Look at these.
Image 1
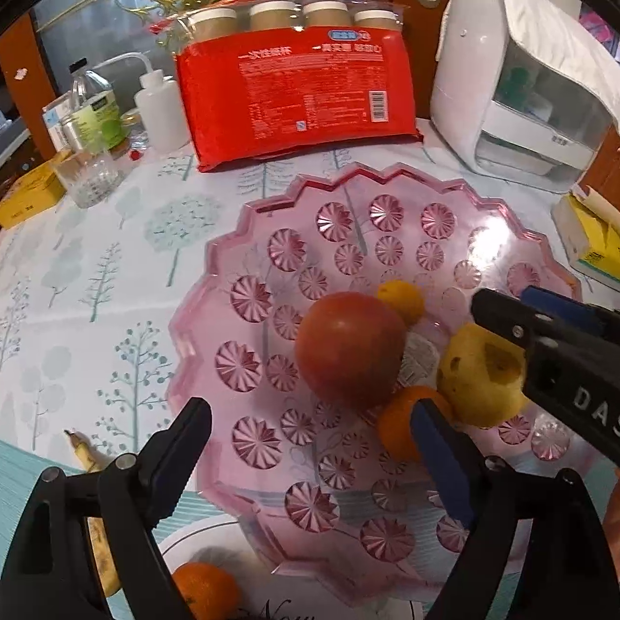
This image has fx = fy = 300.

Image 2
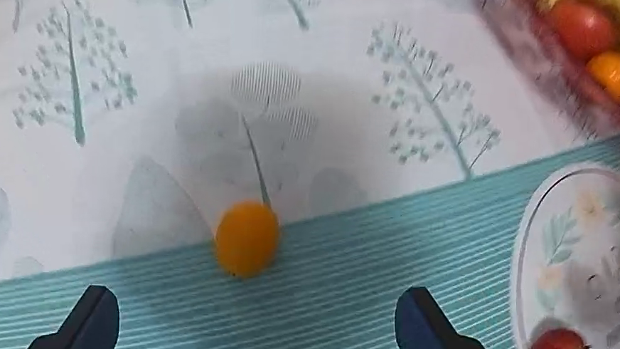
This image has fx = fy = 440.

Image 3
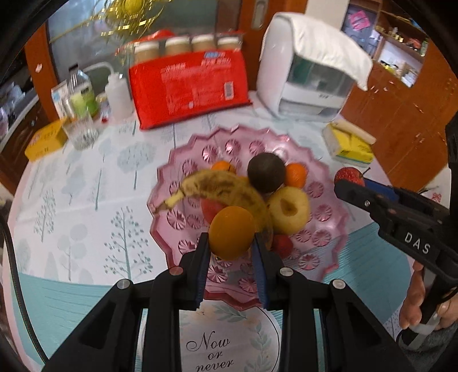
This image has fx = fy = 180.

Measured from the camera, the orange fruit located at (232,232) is 4.1 inches away.
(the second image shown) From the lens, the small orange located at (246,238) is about 8.0 inches away.
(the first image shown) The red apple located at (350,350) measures 2.3 inches across.
